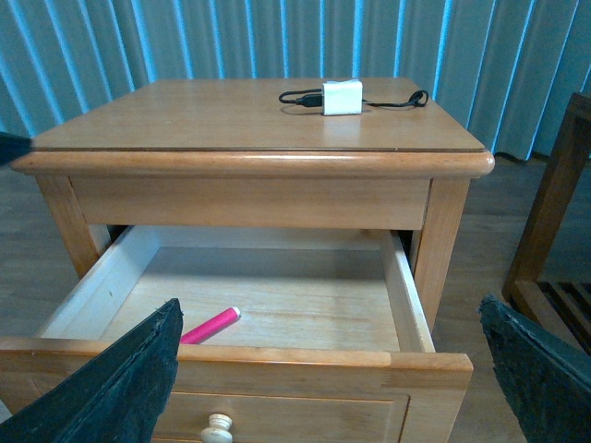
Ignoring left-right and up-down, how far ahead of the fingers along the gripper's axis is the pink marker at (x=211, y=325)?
9.0 inches.
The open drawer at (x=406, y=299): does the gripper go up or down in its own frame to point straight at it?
Down.
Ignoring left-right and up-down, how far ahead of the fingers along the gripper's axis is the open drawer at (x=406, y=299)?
8.2 inches.
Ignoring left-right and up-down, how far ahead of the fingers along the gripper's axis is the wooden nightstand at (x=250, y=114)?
15.6 inches.
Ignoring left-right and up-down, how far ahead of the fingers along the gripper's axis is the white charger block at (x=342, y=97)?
15.2 inches.
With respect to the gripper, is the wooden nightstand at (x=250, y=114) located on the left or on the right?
Left.
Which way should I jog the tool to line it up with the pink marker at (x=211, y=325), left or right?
Left.
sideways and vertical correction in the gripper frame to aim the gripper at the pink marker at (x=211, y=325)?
Left: 4.2 inches, down: 9.4 inches.
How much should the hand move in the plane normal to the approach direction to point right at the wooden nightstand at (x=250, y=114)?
Left: 2.6 inches, down: 1.6 inches.
